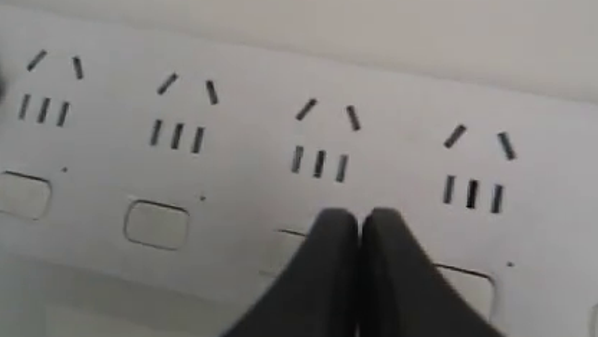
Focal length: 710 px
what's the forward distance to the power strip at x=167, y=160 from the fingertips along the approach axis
0.090 metres
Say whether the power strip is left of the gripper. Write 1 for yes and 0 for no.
1
